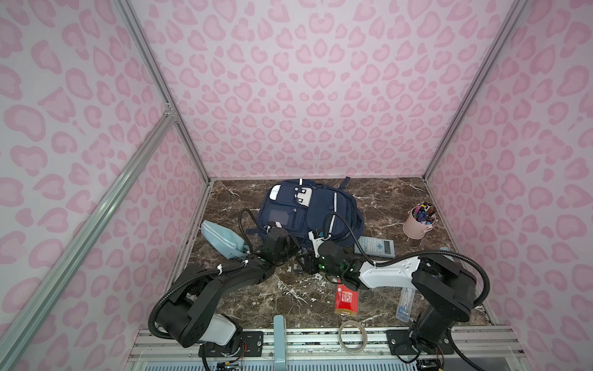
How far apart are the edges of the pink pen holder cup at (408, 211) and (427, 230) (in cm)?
10.6
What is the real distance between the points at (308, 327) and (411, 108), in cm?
95.0
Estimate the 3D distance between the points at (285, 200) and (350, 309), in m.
0.500
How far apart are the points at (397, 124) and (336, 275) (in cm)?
72.4
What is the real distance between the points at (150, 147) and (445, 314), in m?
0.966
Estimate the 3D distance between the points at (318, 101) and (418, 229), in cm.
66.0
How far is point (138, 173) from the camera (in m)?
0.731
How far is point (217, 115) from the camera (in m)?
0.997
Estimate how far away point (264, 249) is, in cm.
70.6
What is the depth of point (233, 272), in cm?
54.3
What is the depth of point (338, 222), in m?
0.966
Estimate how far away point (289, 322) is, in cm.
79.5
